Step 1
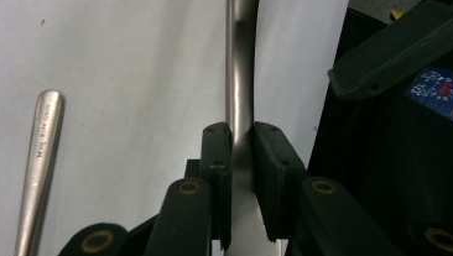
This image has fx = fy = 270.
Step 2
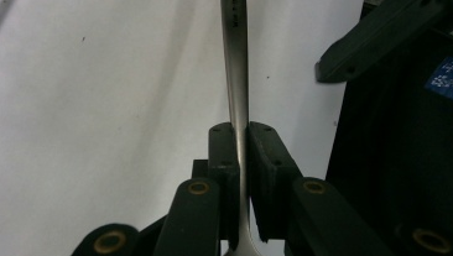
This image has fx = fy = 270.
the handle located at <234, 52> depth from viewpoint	0.101 m.
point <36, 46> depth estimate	0.171 m.
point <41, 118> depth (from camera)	0.165 m.
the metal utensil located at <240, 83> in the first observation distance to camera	0.091 m.
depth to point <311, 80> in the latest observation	0.200 m.
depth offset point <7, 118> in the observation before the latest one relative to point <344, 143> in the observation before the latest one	-0.098 m.
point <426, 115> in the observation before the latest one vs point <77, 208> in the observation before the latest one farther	Point <426, 115> in the observation before the latest one.
